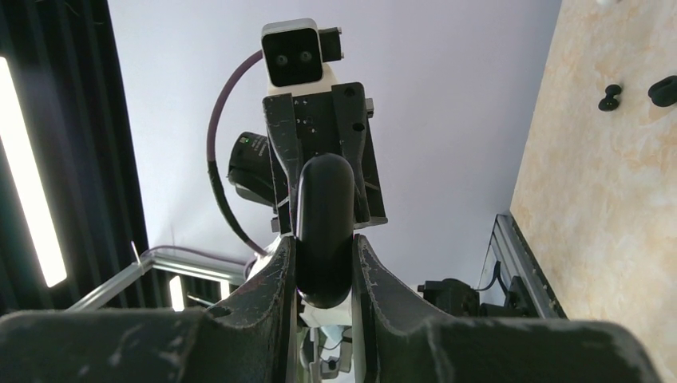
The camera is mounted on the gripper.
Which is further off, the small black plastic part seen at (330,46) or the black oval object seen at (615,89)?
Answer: the black oval object
